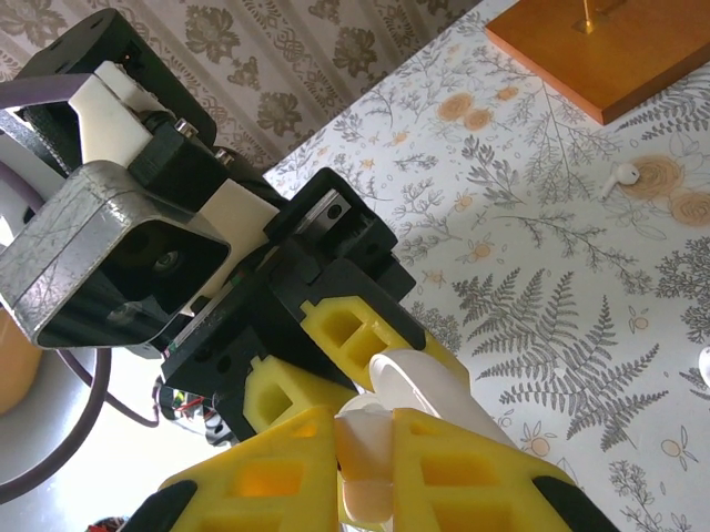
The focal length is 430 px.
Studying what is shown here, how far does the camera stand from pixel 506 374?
0.975 ft

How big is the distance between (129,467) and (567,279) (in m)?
0.46

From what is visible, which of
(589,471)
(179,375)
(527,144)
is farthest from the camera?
(527,144)

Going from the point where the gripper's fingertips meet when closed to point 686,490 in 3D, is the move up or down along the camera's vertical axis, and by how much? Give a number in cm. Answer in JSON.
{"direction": "down", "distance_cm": 8.0}

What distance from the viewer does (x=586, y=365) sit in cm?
27.4

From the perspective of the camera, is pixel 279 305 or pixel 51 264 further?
pixel 279 305

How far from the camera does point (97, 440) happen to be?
0.50 metres

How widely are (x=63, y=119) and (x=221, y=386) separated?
0.360 feet

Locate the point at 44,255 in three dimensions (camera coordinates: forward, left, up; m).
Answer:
(0.095, 0.069, 0.002)

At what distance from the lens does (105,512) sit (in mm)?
431

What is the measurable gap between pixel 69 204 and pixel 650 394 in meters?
0.29

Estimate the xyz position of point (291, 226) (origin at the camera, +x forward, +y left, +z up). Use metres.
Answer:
(0.157, 0.024, 0.014)

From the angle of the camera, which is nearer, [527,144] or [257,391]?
[257,391]

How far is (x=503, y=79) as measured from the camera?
45.3cm

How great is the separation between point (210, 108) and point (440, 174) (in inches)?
14.30

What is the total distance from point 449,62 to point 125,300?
509 mm

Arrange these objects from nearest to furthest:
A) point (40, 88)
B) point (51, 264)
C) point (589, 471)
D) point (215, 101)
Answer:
point (51, 264), point (40, 88), point (589, 471), point (215, 101)

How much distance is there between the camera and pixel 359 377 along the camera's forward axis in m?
0.13

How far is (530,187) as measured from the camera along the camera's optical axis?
1.198 ft

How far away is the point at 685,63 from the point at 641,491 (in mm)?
315

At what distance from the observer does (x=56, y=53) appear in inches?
6.61

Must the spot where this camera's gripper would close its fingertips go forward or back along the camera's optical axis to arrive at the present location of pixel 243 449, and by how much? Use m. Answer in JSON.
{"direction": "back", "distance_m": 0.020}

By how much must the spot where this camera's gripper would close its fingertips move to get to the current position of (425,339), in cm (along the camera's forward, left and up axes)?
(3.2, -1.8, 1.4)

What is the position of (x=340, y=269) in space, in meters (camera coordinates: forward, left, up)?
(0.136, 0.006, -0.001)

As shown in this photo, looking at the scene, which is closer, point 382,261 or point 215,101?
point 382,261

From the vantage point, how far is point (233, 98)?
60.7 centimetres

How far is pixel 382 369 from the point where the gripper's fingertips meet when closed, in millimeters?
21
